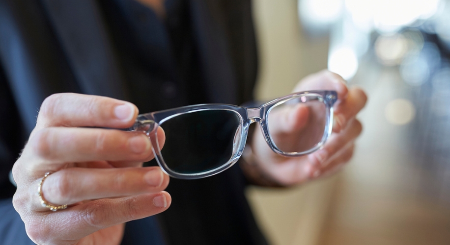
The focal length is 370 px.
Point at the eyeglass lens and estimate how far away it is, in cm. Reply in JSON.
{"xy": [200, 140], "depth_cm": 27.5}
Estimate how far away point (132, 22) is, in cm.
32.0
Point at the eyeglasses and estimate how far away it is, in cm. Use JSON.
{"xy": [229, 132], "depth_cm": 27.2}
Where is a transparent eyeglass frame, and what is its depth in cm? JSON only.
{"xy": [242, 130], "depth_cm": 25.0}
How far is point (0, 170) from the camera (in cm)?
24.9
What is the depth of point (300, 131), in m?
0.317
